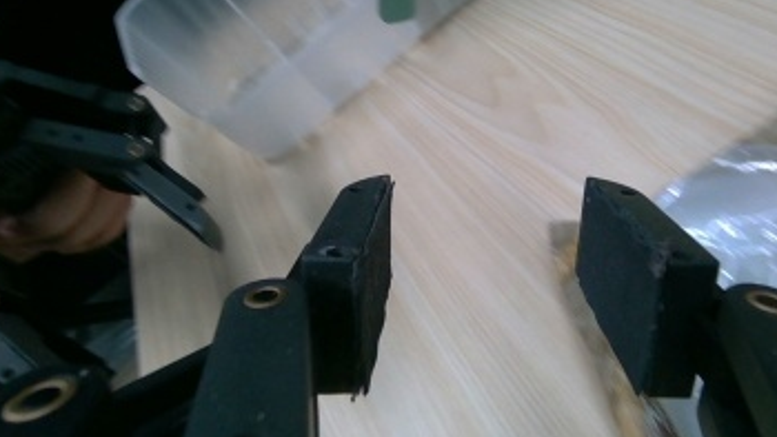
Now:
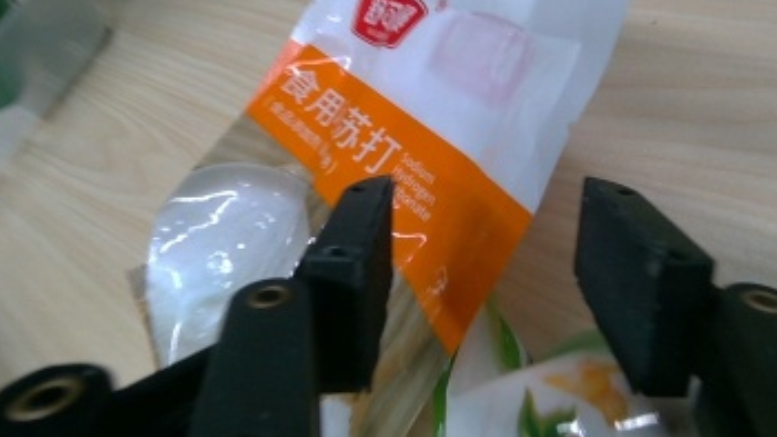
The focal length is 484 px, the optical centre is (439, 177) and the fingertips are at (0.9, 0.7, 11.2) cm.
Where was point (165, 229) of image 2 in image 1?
[677, 195]
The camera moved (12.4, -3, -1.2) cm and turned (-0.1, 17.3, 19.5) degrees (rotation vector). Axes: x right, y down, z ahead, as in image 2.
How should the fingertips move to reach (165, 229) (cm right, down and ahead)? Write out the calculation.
Same point in image 1: (677, 195)
Lens distortion: small
Without the rotation = (677, 195) rotated by (0.1, -17.3, -19.5) degrees = (510, 143)
Parallax in x = 510 - 165 = 345 px
Pixels from centre = 510 - 439 = 71 px
Depth = (focal length * move right - pixels from centre * move ahead) / parallax = (484 * 12.4 - 71 * (-1.2)) / 345 = (6001.6 - (-85.2)) / 345 = 6086.8 / 345 = 17.6 cm
Right of the camera = (x - centre x) * depth / focal length = (165 - 439) * 17.6 / 484 = -10.0 cm
Down from the camera = (y - centre y) * depth / focal length = (229 - 177) * 17.6 / 484 = 1.9 cm
Offset = (right, down, depth) - fingertips = (-10.0, 1.9, 17.6) - (0.9, 0.7, 11.2) = (-10.9, 1.2, 6.4) cm
Between the fingers? no
